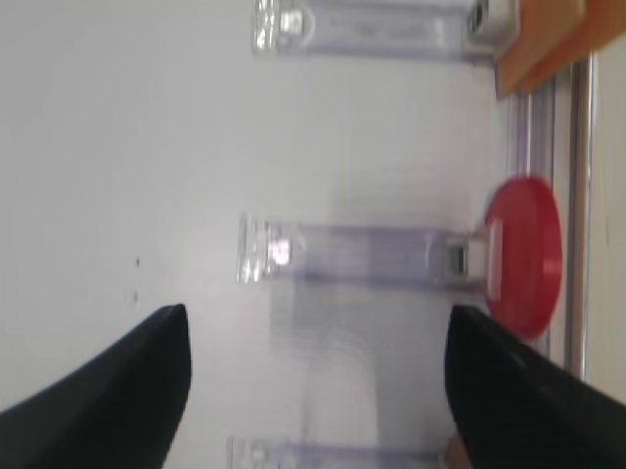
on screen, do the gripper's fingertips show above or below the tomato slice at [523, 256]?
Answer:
Below.
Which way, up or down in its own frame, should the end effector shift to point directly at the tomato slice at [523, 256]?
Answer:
Down.
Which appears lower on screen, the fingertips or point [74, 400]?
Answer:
Point [74, 400].
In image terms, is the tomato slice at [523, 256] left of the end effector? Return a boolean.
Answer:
false
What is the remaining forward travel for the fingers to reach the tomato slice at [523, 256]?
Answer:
Roughly 10.6 cm.
